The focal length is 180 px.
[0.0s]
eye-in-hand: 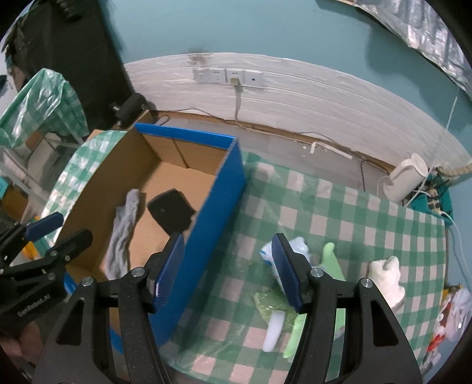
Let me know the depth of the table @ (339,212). 28.9 cm
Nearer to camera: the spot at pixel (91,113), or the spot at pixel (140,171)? the spot at pixel (140,171)
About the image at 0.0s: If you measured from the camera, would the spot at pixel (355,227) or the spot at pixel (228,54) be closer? the spot at pixel (355,227)
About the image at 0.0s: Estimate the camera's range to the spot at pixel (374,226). 26.8 cm
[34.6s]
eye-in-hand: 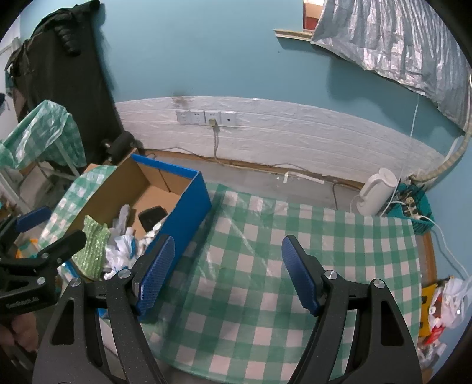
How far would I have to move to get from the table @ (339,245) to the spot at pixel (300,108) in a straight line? 60.4 cm
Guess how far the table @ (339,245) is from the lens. 34.3 cm
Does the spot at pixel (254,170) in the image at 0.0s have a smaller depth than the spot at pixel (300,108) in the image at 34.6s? yes
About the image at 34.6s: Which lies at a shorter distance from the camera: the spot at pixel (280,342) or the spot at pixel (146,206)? the spot at pixel (280,342)
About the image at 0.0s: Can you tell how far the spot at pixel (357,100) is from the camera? 53.8 cm
